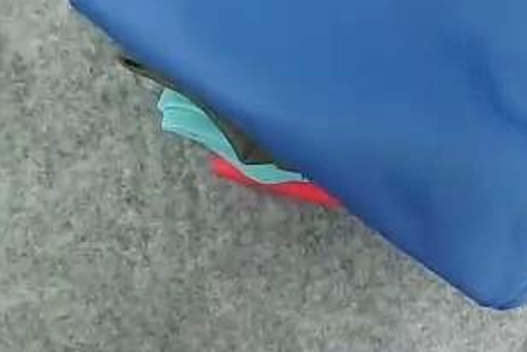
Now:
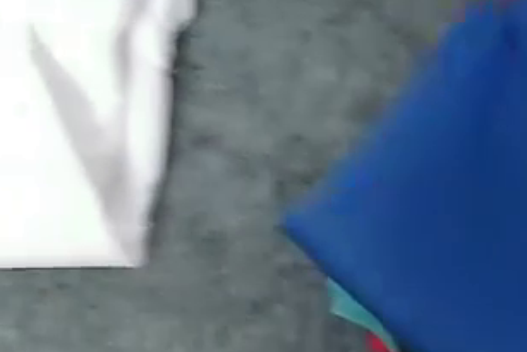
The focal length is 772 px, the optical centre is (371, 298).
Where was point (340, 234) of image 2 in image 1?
[143, 2]
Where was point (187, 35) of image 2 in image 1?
out of view
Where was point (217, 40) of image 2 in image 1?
out of view
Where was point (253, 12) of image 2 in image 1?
out of view
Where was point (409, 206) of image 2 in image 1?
out of view
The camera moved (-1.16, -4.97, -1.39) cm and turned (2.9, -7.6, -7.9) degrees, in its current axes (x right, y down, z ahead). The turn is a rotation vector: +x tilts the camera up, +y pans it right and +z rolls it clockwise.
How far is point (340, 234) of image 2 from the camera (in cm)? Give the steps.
In image 1: (143, 2)
Lens distortion: small
Without the rotation = (143, 2) rotated by (-2.9, 7.6, 7.9) degrees = (291, 33)
Shift in y = 33 - 234 = -201 px
Pixels from centre = 33 - 298 = -265 px
Depth = (focal length · move down - pixels from centre · move ahead) / shift = (772 · (-4.97) - (-265) · (-1.39)) / (-201) = (-3836.84 - 368.35) / (-201) = -4205.19 / (-201) = 20.9 cm
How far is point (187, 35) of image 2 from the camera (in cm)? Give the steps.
In image 1: out of view, so can't triangulate
Estimated depth ≈ 26.0 cm
